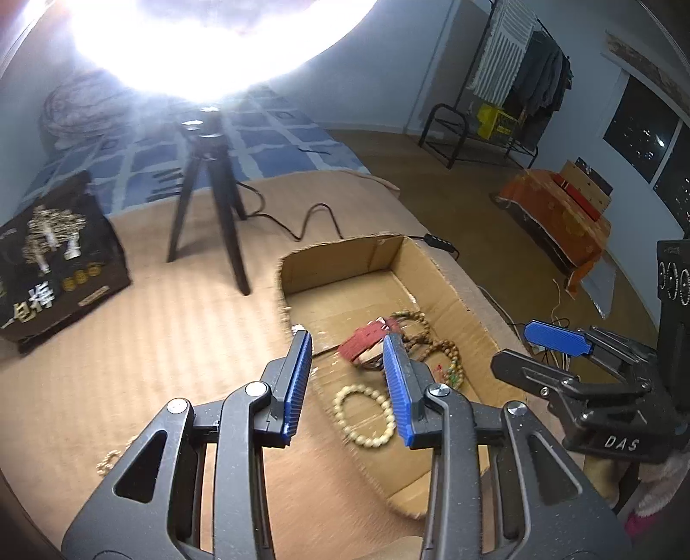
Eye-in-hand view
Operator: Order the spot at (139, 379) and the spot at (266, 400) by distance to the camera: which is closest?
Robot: The spot at (266, 400).
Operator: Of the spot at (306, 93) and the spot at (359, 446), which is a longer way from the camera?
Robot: The spot at (306, 93).
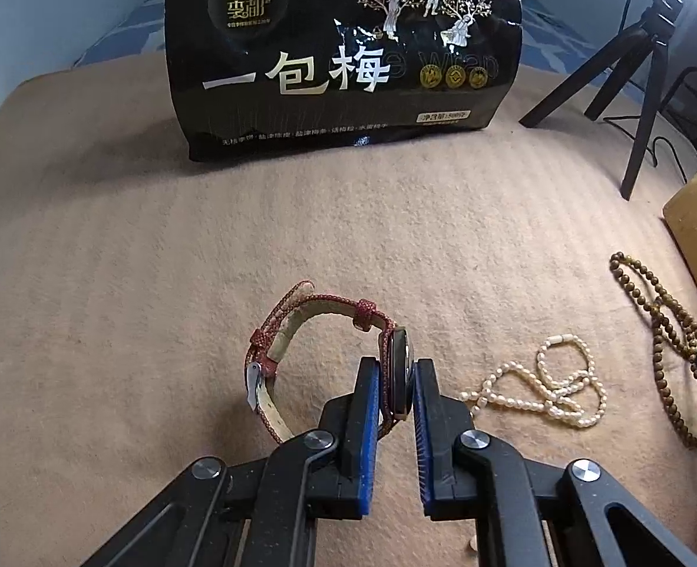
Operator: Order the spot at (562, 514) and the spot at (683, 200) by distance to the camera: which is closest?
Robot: The spot at (562, 514).
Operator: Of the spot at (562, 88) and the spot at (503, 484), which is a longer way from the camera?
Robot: The spot at (562, 88).
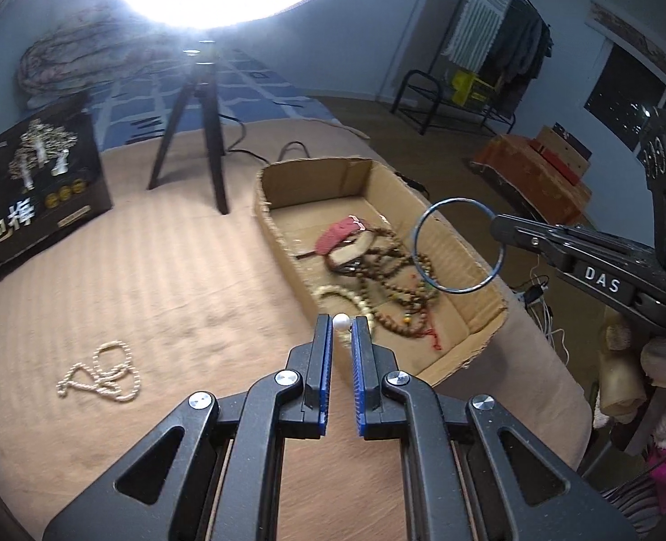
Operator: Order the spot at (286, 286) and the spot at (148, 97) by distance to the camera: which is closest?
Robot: The spot at (286, 286).
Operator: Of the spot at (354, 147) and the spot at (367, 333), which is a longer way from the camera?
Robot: The spot at (354, 147).
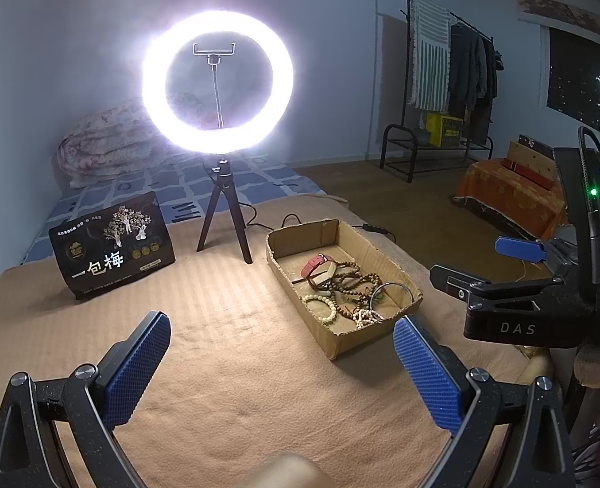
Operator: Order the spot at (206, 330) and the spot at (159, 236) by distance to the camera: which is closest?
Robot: The spot at (206, 330).
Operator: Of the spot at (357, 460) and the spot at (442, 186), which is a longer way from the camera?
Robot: The spot at (442, 186).
